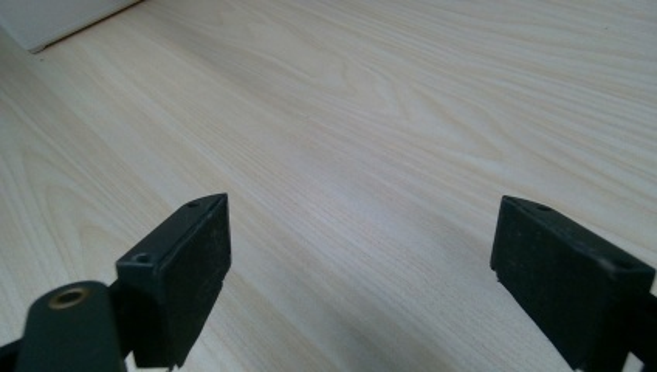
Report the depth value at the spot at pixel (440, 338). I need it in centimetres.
13.1
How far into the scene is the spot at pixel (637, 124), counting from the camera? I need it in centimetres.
18.1
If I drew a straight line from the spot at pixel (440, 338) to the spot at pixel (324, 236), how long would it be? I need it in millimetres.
65
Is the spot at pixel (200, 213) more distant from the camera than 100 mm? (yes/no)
no
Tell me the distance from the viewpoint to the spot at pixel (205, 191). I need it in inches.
7.1
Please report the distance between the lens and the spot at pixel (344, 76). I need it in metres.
0.225
